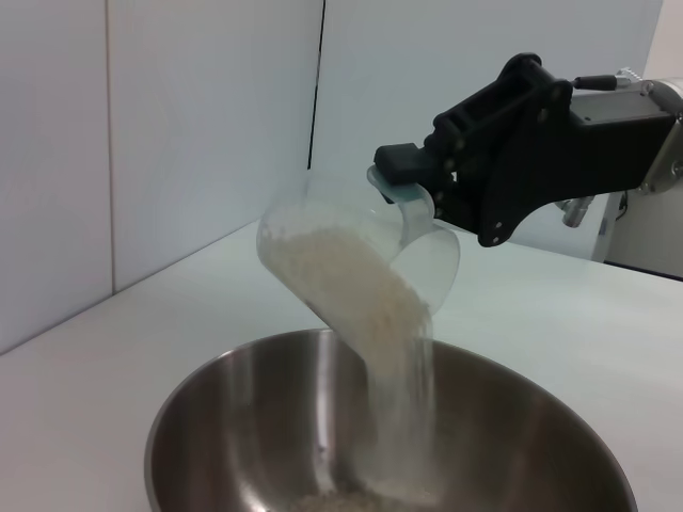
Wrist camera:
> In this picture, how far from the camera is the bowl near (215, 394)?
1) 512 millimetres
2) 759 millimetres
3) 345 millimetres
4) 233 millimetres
3
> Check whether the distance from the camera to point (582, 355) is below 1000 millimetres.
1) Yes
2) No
1
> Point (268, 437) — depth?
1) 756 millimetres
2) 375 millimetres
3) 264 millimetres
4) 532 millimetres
2
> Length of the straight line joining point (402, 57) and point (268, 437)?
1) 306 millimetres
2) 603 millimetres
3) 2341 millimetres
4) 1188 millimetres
2
